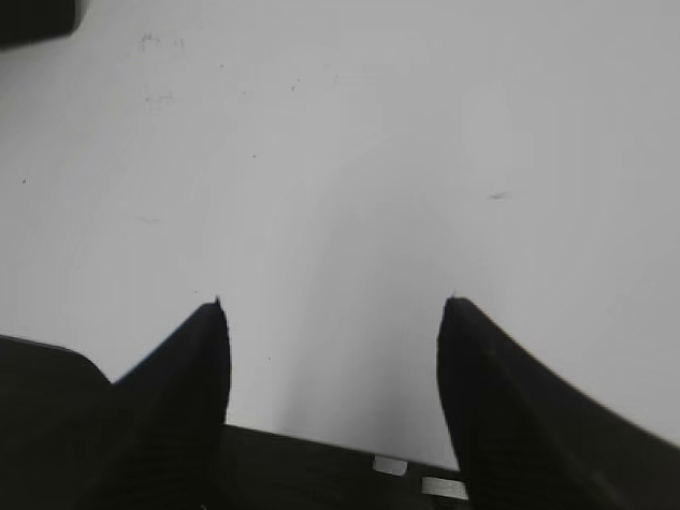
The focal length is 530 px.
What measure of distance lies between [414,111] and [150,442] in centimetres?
34.4

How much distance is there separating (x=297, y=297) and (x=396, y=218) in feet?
0.279

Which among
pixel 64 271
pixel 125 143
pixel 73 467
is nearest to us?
pixel 73 467

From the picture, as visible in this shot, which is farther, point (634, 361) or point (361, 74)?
point (361, 74)

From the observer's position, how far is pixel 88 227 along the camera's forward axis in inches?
13.30

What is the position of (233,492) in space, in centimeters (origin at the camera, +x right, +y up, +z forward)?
(-5.7, -12.6, 28.9)

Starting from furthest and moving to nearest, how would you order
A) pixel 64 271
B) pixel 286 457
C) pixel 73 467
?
pixel 64 271
pixel 286 457
pixel 73 467

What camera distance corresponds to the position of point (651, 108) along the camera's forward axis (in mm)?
391

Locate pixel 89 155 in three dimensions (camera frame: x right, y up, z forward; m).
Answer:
(-0.168, 0.067, 0.355)

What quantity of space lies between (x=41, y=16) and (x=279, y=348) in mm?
288

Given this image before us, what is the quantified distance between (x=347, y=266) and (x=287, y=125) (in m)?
0.114

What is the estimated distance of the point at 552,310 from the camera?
33.2 centimetres

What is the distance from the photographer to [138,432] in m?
0.072

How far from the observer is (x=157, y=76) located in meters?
0.380

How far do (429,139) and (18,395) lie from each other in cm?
29.9

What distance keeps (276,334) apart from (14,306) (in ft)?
0.512

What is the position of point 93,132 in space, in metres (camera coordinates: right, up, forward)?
(-0.168, 0.084, 0.362)

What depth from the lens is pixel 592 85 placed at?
396 mm

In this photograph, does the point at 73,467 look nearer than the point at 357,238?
Yes

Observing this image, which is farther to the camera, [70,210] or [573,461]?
[70,210]

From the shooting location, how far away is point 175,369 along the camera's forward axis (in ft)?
0.291

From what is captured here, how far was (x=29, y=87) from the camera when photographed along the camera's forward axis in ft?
1.220

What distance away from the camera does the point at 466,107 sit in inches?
15.10
